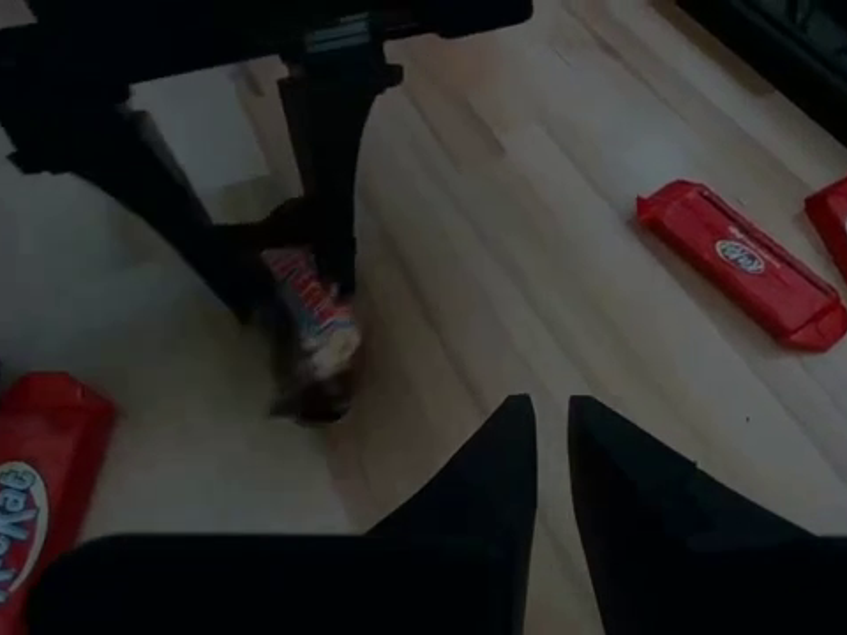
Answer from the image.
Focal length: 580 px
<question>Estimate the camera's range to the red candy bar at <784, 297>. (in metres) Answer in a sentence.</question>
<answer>The red candy bar at <784, 297> is at a depth of 0.213 m.</answer>
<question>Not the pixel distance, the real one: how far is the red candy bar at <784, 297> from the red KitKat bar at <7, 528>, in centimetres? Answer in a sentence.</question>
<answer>The actual distance between the red candy bar at <784, 297> and the red KitKat bar at <7, 528> is close to 25.0 cm.</answer>
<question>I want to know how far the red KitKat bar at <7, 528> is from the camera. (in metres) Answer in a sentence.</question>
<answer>The z-distance from the camera to the red KitKat bar at <7, 528> is 0.148 m.</answer>
